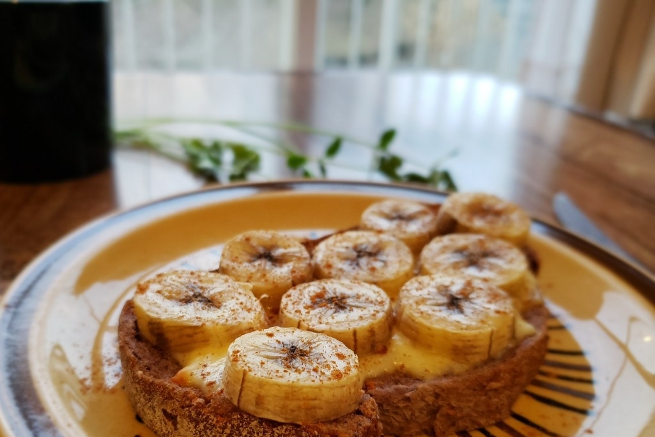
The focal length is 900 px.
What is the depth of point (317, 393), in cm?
18.6
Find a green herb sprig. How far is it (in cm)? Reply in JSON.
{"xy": [297, 160], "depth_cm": 35.6}
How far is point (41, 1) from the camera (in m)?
0.314
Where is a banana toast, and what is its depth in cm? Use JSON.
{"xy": [384, 395], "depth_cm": 21.1}
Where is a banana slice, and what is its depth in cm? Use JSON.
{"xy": [292, 375], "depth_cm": 18.6}
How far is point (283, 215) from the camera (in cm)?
29.7
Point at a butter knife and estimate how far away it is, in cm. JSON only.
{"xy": [586, 226], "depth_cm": 31.6}
